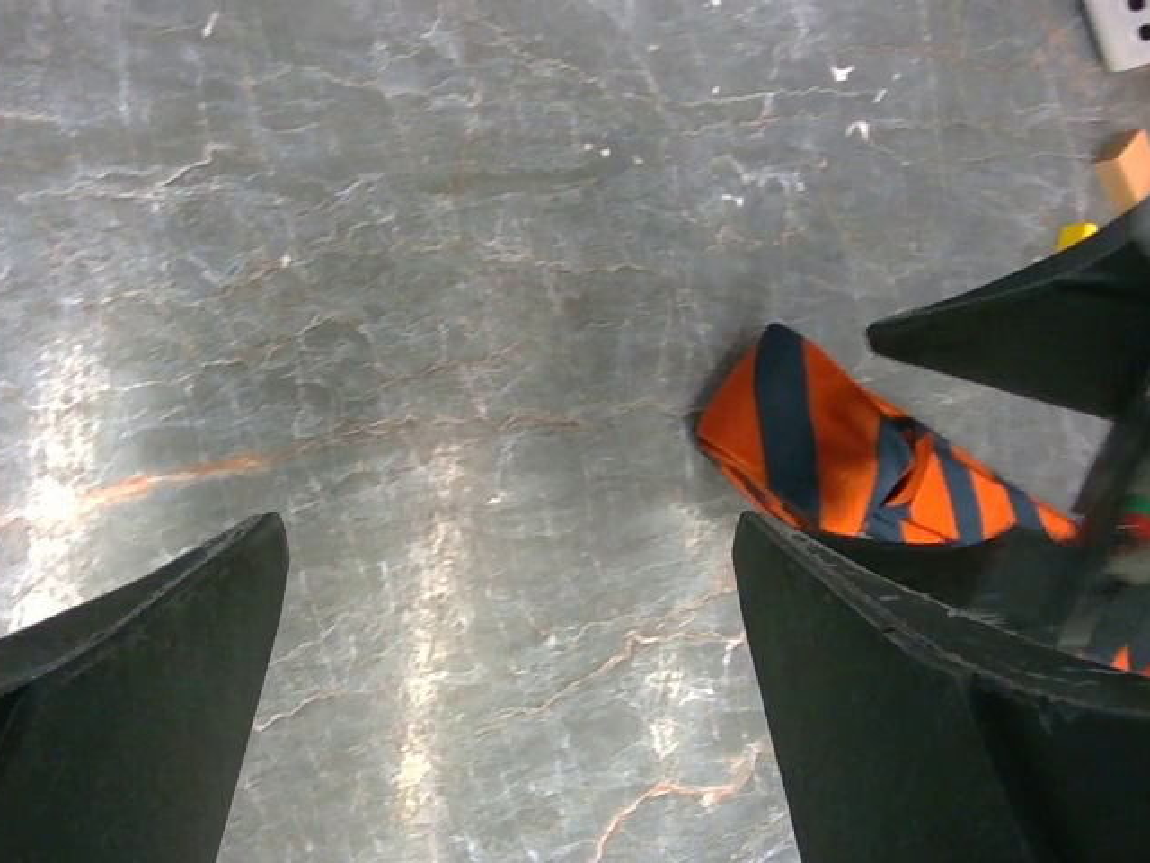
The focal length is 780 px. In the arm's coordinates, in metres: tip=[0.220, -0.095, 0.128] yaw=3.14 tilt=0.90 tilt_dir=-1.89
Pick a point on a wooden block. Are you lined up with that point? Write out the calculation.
Wooden block: at (1127, 166)
Where the gripper would land if lowered straight down: (382, 474)
Gap right in the picture ≈ 0.361 m
Gap up in the picture ≈ 0.134 m
Picture right, in the arm's axes = (cos(yaw), sin(yaw)) = (cos(3.14), sin(3.14)) = (-1.000, 0.002)
Picture up, in the arm's axes = (-sin(yaw), cos(yaw)) = (-0.002, -1.000)
Move = gap right × picture right + gap up × picture up = 0.361 × (-1.000, 0.002) + 0.134 × (-0.002, -1.000) = (-0.361, -0.133) m
New position = tip + move = (0.220, -0.095) + (-0.361, -0.133) = (-0.141, -0.228) m
Distance to move = √((-0.361)² + (-0.133)²) = 0.385 m
Lined up (within 0.02 m)? 0.385 ≥ 0.02, so no
